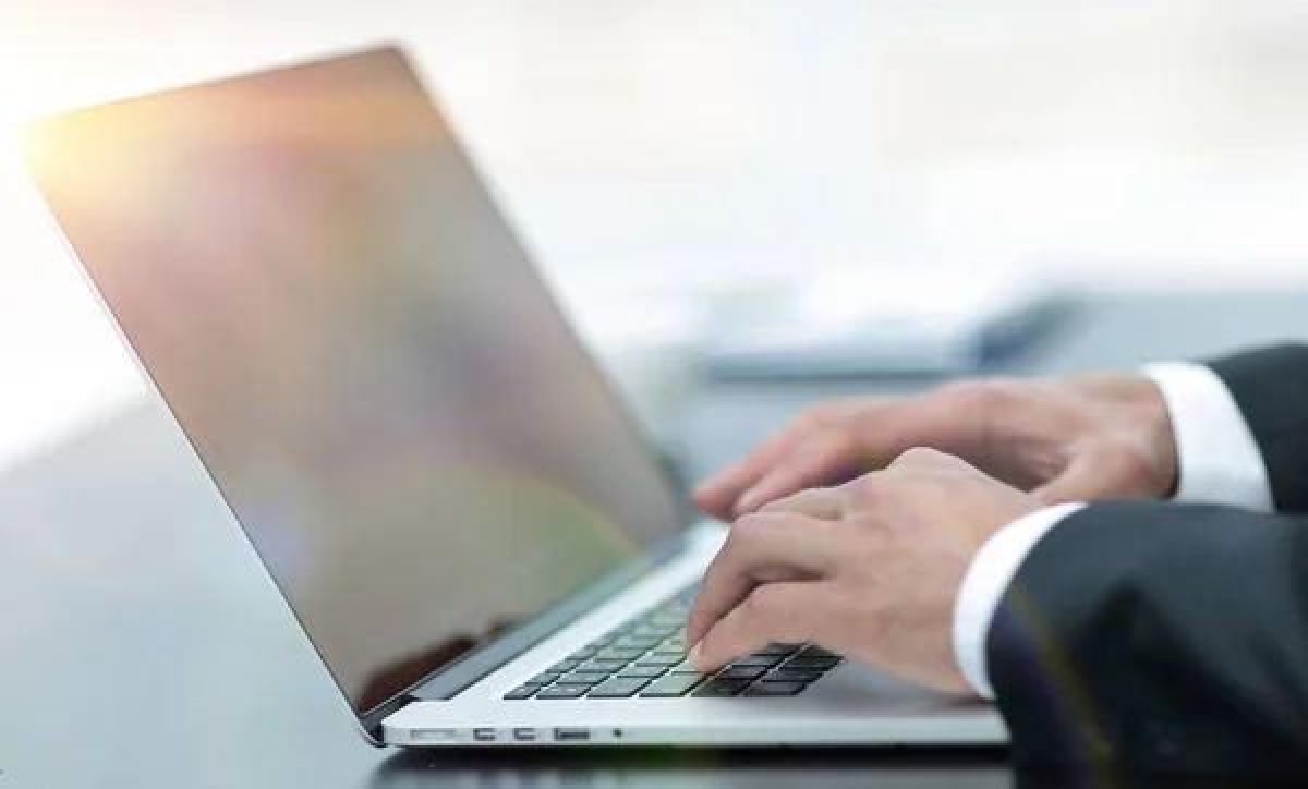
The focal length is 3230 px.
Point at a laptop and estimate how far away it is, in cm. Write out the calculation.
Location: (421, 423)
Opposite edges: (116, 110), (727, 746)
Span in the image = sqrt((727 - 116)^2 + (746 - 110)^2) = 882 px
Actual span: about 33.5 cm
Depth = focal length * actual span / span in the image = 3230 * 33.5 / 882 = 122.7 cm
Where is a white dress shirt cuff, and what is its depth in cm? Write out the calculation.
Location: (995, 587)
Opposite edges: (960, 668), (1036, 511)
Span in the image = sqrt((1036 - 960)^2 + (668 - 511)^2) = 174 px
Actual span: about 5.7 cm
Depth = focal length * actual span / span in the image = 3230 * 5.7 / 174 = 105.8 cm
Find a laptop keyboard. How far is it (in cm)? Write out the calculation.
Location: (670, 670)
Opposite edges: (504, 696), (840, 661)
Span in the image = sqrt((840 - 504)^2 + (696 - 661)^2) = 338 px
Actual span: about 11.9 cm
Depth = focal length * actual span / span in the image = 3230 * 11.9 / 338 = 113.7 cm
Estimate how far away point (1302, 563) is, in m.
1.053
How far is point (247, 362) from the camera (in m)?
1.182
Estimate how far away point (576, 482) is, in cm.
135.7
